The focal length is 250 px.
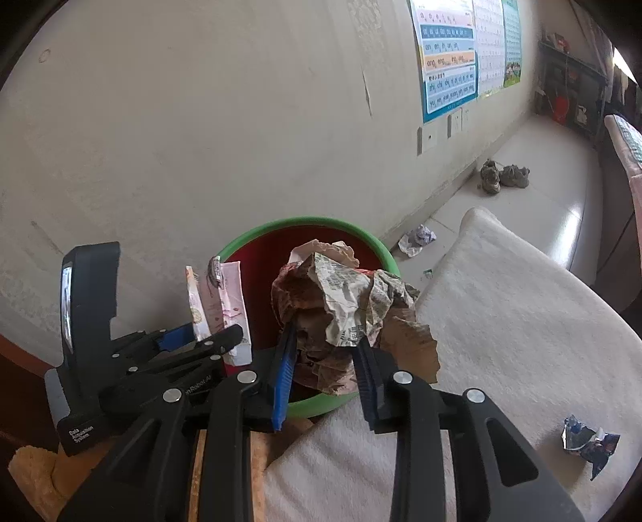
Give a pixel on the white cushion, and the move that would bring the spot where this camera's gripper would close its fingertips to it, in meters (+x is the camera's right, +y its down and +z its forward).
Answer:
(501, 321), offset (0.187, 0.016, 0.075)

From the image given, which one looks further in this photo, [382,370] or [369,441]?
[369,441]

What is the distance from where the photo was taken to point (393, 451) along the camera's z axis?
0.173 m

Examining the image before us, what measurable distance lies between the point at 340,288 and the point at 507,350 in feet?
0.681

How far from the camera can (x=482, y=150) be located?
0.856 meters

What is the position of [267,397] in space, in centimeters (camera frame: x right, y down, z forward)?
(-1.8, 4.0, 7.0)

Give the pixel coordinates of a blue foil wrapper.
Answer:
(588,441)

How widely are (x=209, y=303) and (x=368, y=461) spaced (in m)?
0.210

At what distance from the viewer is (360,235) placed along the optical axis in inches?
10.88

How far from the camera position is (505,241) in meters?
0.246

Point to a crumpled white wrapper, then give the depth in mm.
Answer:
(417, 238), 783 mm

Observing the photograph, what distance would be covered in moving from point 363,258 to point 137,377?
0.815ft

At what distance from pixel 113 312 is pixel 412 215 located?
811 millimetres

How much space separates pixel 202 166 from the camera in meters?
0.308

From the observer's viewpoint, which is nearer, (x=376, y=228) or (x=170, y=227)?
(x=170, y=227)

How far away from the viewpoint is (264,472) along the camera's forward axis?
0.182 metres

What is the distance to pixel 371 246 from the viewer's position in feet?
0.865

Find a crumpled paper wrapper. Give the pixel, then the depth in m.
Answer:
[344,313], 0.105 m

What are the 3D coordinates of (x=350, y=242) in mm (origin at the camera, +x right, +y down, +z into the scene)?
(35, -34, 293)

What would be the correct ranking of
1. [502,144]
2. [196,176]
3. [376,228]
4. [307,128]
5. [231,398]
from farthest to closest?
[502,144] → [376,228] → [307,128] → [196,176] → [231,398]

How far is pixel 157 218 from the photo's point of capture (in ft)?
1.014
